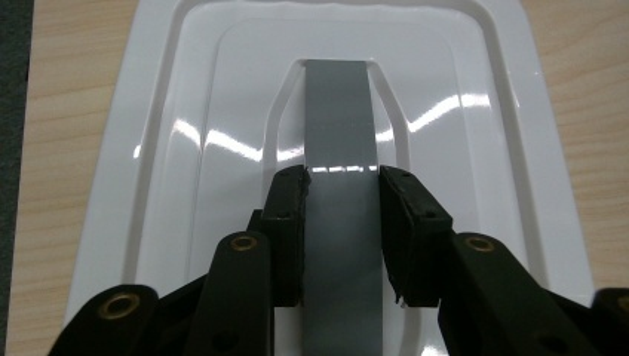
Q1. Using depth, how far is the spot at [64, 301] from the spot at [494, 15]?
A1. Approximately 20.7 cm.

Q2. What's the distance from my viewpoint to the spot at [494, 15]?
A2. Approximately 14.4 cm.

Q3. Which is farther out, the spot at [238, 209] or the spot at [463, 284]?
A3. The spot at [238, 209].

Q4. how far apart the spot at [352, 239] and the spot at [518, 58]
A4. Approximately 11.6 cm.

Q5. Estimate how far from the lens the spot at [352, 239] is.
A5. Approximately 9.2 cm.

